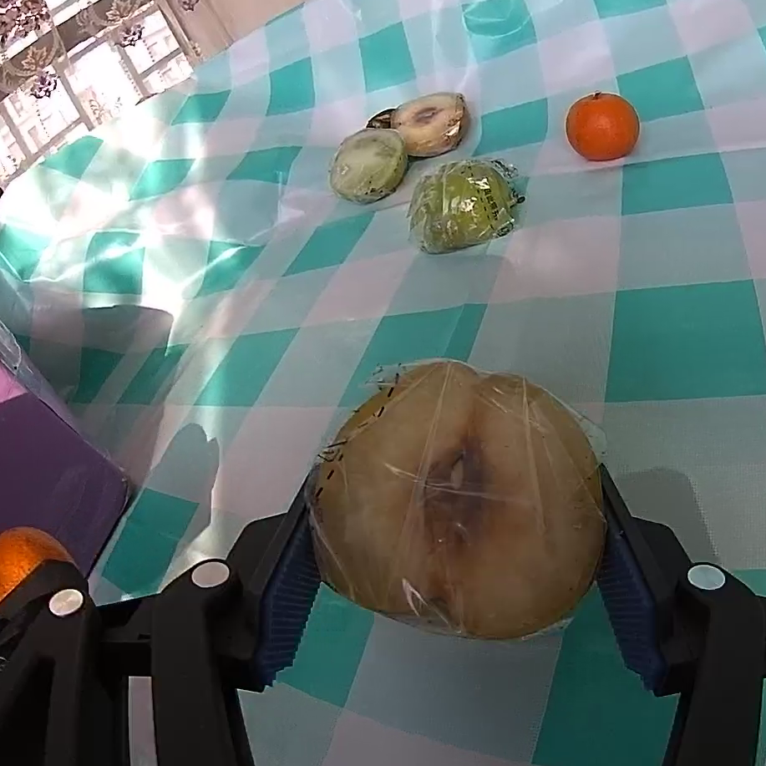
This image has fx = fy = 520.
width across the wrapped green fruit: 6.0 centimetres.
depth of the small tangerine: 26.5 centimetres.
